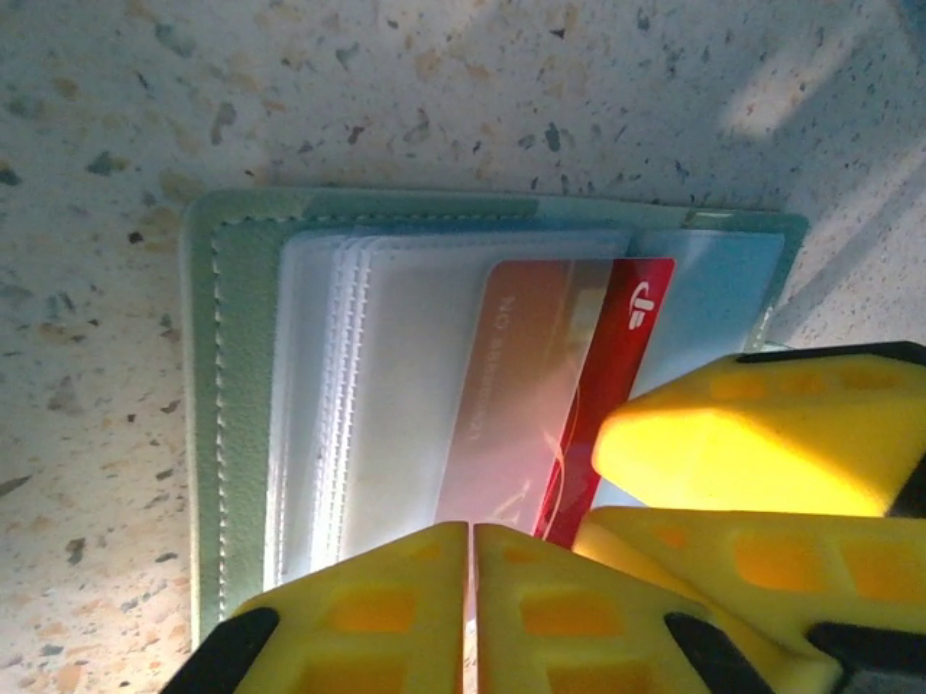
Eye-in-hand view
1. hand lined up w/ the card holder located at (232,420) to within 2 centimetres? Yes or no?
No.
